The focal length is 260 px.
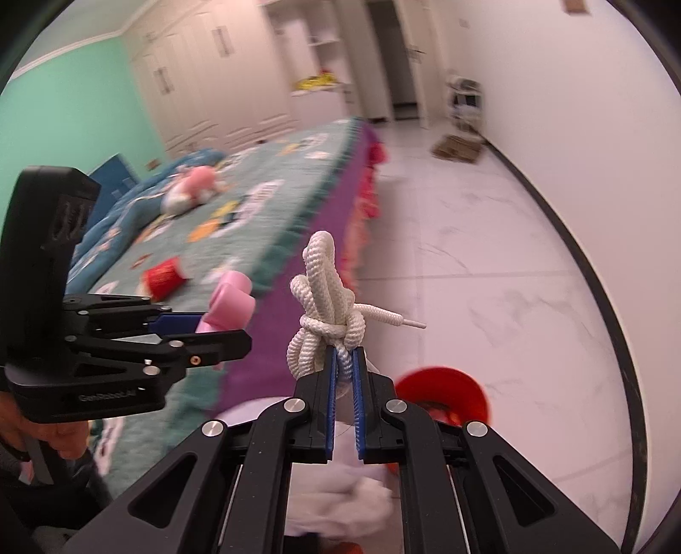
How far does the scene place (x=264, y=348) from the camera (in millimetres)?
359

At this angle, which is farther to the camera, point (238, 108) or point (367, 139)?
point (238, 108)

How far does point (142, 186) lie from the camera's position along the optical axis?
1313mm

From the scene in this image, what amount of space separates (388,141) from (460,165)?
0.997 m

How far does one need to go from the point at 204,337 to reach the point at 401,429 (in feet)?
0.375

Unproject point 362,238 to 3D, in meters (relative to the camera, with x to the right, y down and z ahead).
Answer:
(0.084, -0.184, 0.953)

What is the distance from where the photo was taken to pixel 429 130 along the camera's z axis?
8.078 ft

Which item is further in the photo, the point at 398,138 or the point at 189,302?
the point at 398,138

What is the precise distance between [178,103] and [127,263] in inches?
87.79

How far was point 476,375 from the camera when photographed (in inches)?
27.29

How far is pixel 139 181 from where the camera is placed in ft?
6.147

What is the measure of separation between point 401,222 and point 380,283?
0.441 metres

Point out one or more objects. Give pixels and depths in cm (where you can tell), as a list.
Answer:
- red bin (443, 394): 56.7 cm
- white floor (468, 239): 110.5 cm
- knotted white rope (326, 309)

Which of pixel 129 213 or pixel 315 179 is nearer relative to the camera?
pixel 315 179

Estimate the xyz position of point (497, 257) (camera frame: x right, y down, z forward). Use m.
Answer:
(0.681, -0.138, 0.986)

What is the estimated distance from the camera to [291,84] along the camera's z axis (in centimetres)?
172.5

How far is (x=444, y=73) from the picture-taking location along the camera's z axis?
236.9 centimetres

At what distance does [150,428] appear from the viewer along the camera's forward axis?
0.224 m
